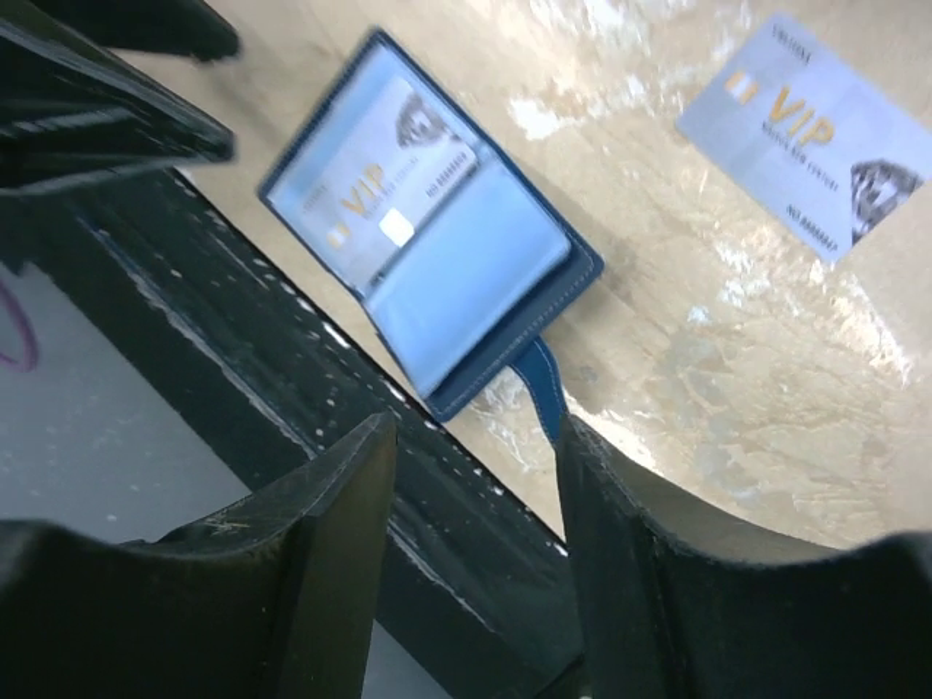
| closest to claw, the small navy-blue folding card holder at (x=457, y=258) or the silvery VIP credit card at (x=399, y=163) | The small navy-blue folding card holder. |
